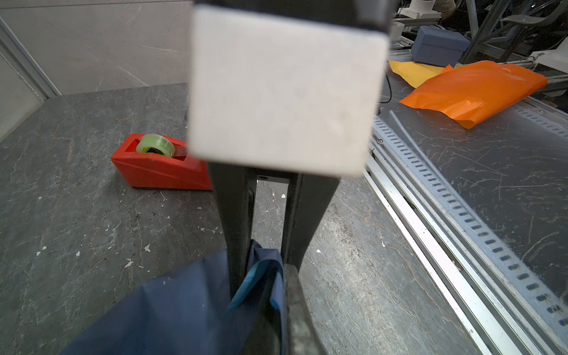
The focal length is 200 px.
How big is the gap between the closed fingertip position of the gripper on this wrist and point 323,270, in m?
0.18

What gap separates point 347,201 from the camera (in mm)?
324

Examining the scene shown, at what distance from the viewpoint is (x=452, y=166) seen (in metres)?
0.37

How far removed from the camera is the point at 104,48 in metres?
0.56

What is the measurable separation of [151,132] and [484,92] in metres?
0.77

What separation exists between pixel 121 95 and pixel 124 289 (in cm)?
53.5

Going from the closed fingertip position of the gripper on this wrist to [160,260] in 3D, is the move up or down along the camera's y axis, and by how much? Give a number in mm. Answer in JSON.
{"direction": "down", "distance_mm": 61}

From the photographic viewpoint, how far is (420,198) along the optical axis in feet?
1.07

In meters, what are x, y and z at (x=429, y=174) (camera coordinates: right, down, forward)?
(0.264, 0.009, 0.359)

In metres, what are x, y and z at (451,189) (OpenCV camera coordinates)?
(0.286, 0.032, 0.337)

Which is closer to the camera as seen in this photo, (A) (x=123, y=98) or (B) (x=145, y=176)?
(B) (x=145, y=176)

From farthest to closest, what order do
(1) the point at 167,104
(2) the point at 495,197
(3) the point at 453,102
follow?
(1) the point at 167,104 > (3) the point at 453,102 > (2) the point at 495,197

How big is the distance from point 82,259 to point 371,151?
0.49 metres

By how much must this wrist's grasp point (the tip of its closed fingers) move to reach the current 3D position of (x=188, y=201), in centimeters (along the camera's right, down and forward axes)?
(-15.4, -0.2, 22.8)

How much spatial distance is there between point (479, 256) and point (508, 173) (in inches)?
8.03

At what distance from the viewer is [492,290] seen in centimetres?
23.8

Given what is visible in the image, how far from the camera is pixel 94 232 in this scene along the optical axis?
0.29m

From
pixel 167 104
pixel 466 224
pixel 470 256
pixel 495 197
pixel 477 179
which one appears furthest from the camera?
pixel 167 104

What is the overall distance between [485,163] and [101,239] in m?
0.66

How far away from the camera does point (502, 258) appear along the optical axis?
262 mm

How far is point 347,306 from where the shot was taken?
22.7 centimetres

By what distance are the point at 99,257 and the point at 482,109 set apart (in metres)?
0.74

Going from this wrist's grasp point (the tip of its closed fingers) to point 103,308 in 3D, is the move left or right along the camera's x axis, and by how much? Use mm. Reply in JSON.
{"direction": "left", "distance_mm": 205}

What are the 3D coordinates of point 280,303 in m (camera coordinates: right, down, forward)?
(-0.001, 0.045, 0.071)

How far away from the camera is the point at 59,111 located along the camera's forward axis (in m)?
0.51

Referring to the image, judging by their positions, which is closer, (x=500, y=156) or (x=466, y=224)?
(x=466, y=224)
